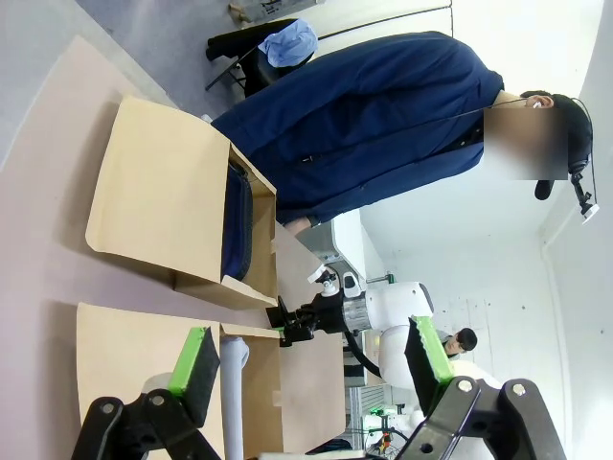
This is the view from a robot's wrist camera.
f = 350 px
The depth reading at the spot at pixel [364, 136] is 759 millimetres.
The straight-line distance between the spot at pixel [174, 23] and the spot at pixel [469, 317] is 3837 millimetres.
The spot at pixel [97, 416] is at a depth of 78 millimetres.
